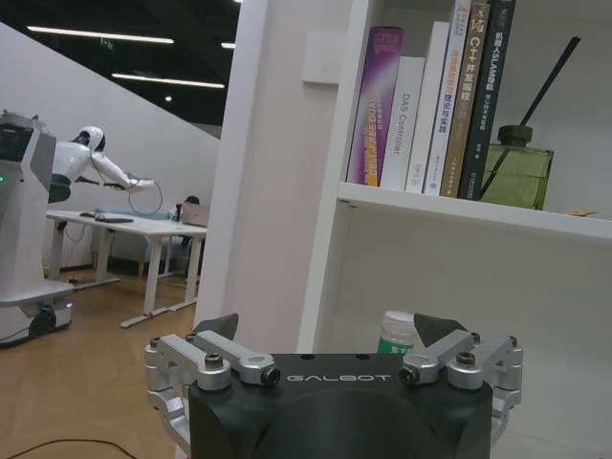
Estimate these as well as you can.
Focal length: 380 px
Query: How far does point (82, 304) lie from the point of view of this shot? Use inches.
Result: 119.3 inches
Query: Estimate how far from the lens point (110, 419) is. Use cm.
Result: 166.1 centimeters
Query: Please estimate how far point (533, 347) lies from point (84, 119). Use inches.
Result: 171.8 inches
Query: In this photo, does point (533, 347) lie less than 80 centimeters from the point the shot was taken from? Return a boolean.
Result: true
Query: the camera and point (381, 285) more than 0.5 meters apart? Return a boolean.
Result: true
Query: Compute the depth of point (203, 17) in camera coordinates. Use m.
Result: 5.437 meters
